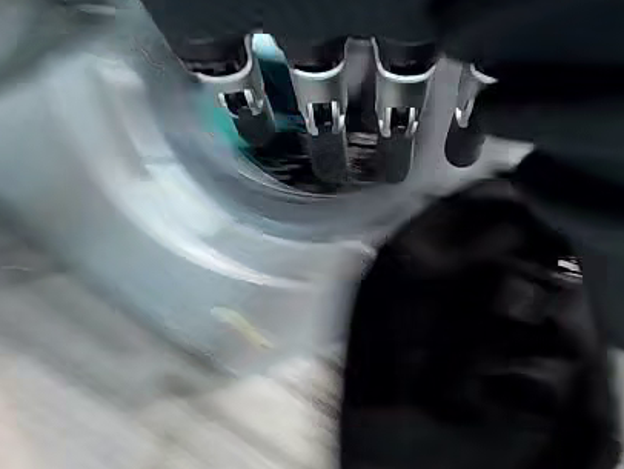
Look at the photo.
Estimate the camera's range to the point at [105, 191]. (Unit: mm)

Somewhere near 565 mm.

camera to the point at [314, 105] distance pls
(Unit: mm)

Somewhere near 151 mm.

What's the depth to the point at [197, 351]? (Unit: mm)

Depth: 741 mm.

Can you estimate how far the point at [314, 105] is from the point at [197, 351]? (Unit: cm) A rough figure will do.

My estimate is 65 cm.

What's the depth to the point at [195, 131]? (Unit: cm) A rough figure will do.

Its depth is about 57 cm.

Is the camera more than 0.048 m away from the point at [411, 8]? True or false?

true

